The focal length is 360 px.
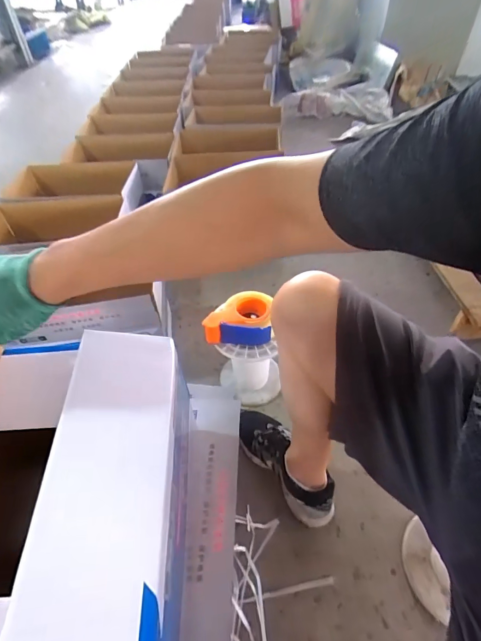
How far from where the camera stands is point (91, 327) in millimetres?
870

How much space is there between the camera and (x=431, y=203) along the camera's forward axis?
26.1 centimetres

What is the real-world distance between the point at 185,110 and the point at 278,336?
1505 mm

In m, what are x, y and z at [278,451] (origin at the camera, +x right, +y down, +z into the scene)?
(0.079, 0.276, 0.761)

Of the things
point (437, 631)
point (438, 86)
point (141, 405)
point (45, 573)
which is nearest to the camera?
point (45, 573)

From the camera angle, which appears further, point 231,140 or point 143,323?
point 231,140

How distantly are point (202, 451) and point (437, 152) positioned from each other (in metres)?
0.601

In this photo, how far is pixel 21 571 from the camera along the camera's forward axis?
0.317m

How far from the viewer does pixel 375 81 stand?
6.609ft

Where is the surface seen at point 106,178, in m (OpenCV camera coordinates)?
(-0.500, -0.529, 1.350)

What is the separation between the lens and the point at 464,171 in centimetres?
24.6

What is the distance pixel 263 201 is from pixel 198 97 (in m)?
1.589

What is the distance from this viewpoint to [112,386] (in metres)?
0.436

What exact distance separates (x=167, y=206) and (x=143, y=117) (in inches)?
56.87

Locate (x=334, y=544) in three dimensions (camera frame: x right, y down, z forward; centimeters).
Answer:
(19.2, 45.9, 74.2)

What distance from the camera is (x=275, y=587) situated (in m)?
0.691

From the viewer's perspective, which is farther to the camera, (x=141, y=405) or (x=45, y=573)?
(x=141, y=405)

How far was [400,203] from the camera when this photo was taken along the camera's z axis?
270 millimetres

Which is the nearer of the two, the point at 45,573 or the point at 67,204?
the point at 45,573

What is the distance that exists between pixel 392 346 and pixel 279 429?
432 mm

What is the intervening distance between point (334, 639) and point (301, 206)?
0.754m

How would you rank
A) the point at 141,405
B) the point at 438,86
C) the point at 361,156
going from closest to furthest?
the point at 361,156 → the point at 141,405 → the point at 438,86

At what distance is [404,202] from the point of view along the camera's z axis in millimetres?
268
